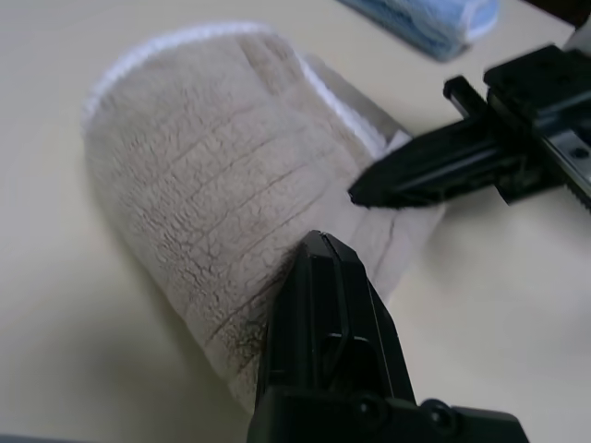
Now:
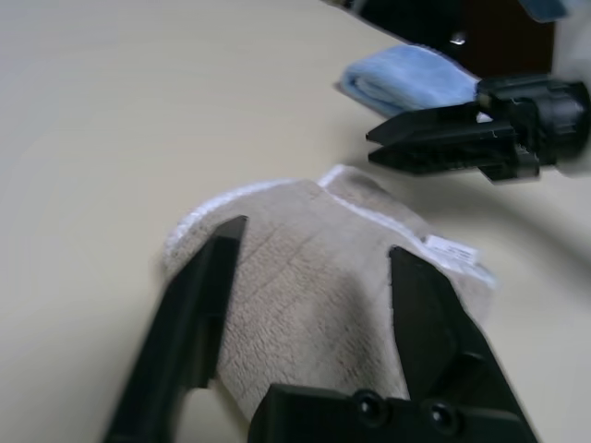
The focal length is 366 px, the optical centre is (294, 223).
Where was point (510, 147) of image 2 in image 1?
moved
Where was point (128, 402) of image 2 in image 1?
on the gripper
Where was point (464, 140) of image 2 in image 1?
moved
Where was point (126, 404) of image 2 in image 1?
on the gripper
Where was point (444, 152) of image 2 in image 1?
moved
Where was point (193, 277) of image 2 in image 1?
on the gripper
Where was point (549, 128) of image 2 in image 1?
moved
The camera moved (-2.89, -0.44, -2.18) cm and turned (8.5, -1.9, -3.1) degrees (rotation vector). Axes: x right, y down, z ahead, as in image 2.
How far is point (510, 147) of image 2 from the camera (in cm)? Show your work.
Same point in image 1: it moved, so can't triangulate
Depth ≈ 20.5 cm
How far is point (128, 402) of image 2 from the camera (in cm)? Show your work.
Same point in image 1: it moves with the camera, so can't triangulate
Depth ≈ 5.9 cm
